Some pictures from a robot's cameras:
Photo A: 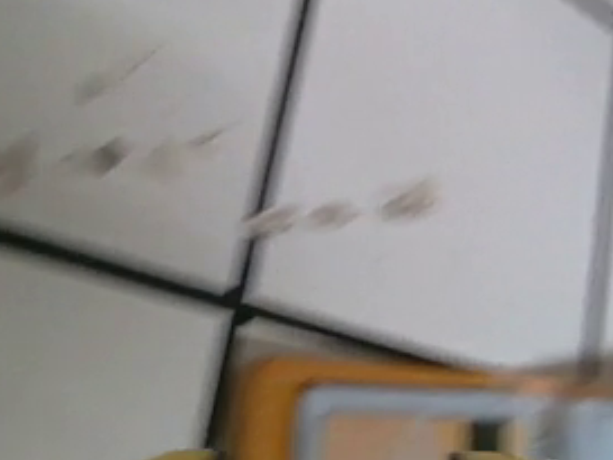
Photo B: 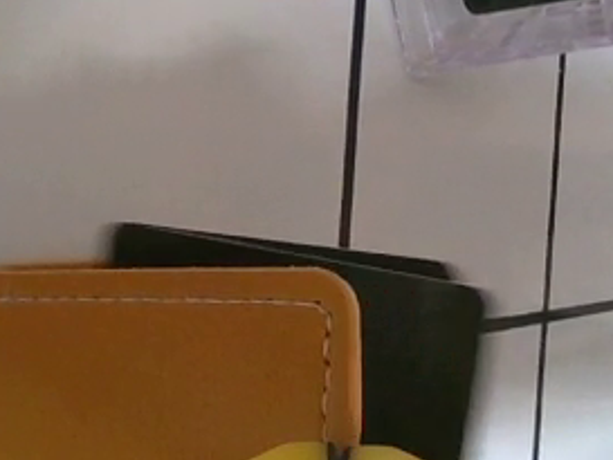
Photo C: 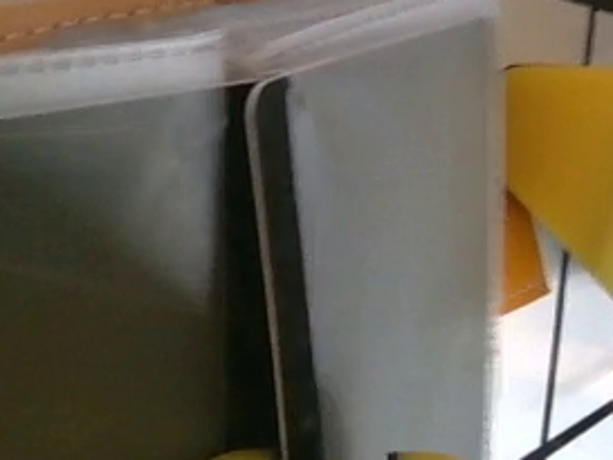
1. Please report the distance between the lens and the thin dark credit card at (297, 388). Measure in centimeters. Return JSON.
{"result_cm": 9.2}
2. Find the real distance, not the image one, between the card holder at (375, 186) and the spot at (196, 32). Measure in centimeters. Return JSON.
{"result_cm": 2.9}
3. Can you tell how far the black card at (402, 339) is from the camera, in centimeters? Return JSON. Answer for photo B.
{"result_cm": 12.0}
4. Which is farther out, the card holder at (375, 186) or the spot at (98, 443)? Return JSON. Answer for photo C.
{"result": "card holder at (375, 186)"}
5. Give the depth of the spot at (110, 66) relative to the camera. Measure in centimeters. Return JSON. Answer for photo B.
{"result_cm": 15.5}
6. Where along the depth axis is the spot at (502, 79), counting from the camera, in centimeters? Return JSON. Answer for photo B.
{"result_cm": 24.9}
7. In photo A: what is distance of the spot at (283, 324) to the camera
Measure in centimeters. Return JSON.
{"result_cm": 16.0}
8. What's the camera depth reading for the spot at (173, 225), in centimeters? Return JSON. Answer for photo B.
{"result_cm": 16.9}
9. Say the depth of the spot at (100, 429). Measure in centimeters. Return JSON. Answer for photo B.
{"result_cm": 10.9}
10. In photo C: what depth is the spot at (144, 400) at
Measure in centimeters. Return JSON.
{"result_cm": 8.2}
